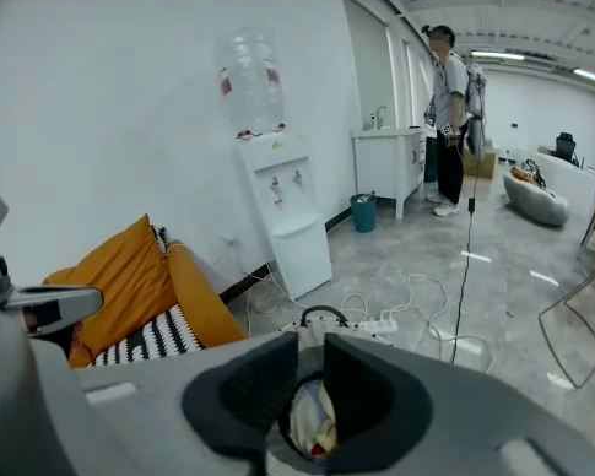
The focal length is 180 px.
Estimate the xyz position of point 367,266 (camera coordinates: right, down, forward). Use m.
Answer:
(0.465, 0.193, 1.170)

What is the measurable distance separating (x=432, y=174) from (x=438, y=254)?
175.8cm

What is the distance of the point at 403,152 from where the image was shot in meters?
1.315

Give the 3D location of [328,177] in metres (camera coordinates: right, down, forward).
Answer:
(0.249, -0.503, 1.474)

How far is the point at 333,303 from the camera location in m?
0.976

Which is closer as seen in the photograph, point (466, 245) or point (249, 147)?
point (249, 147)

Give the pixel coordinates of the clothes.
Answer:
[314,421]

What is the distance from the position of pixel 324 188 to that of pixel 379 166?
566mm

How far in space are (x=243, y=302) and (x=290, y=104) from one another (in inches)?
50.89

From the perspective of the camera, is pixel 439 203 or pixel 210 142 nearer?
pixel 210 142

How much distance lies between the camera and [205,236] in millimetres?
952

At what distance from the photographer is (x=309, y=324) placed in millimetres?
461

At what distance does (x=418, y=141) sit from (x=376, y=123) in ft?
1.645

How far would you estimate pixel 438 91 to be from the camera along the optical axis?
1025 millimetres

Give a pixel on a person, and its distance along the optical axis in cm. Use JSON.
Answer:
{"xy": [449, 114], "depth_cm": 107.3}

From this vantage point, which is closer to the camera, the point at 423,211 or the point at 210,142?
the point at 210,142

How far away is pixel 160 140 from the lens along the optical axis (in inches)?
26.81

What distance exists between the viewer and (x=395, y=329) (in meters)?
0.737

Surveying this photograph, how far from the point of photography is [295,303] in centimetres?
103.7
